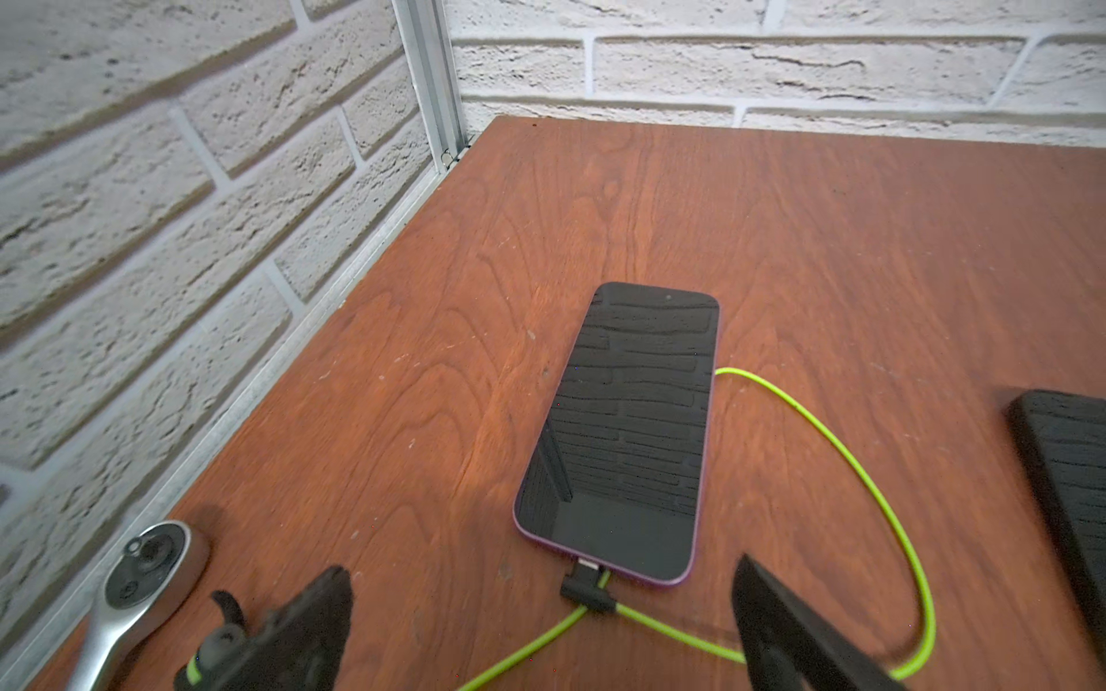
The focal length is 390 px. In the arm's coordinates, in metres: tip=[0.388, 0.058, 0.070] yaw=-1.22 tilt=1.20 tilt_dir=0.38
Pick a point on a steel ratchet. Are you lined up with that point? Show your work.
Steel ratchet: at (144, 574)
Spot straight below the gripper: (557, 623)
Gap right in the picture ≈ -0.158 m
Gap up in the picture ≈ 0.014 m
Picture right, in the arm's axes = (cos(yaw), sin(yaw)) = (cos(-1.22), sin(-1.22)) = (0.344, -0.939)
Picture up, in the arm's axes = (-sin(yaw), cos(yaw)) = (0.939, 0.344)
Move = gap right * picture right + gap up * picture up = -0.158 * (0.344, -0.939) + 0.014 * (0.939, 0.344) = (-0.041, 0.153) m
Goal = tip + move = (0.388, 0.058) + (-0.041, 0.153) = (0.347, 0.211) m
Distance to move = sqrt((-0.041)^2 + 0.153^2) = 0.158 m
Lined up (within 0.02 m)? 0.158 >= 0.02, so no
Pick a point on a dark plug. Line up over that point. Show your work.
Dark plug: at (590, 590)
Spot straight below the gripper: (557, 623)
Gap right in the picture ≈ 0.013 m
Gap up in the picture ≈ 0.009 m
Picture right, in the arm's axes = (cos(yaw), sin(yaw)) = (cos(-1.22), sin(-1.22)) = (0.344, -0.939)
Picture up, in the arm's axes = (-sin(yaw), cos(yaw)) = (0.939, 0.344)
Move = gap right * picture right + gap up * picture up = 0.013 * (0.344, -0.939) + 0.009 * (0.939, 0.344) = (0.013, -0.009) m
Goal = tip + move = (0.388, 0.058) + (0.013, -0.009) = (0.401, 0.049) m
Distance to move = sqrt(0.013^2 + (-0.009)^2) = 0.016 m
Lined up before the move (within 0.02 m)? 0.016 < 0.02, so yes
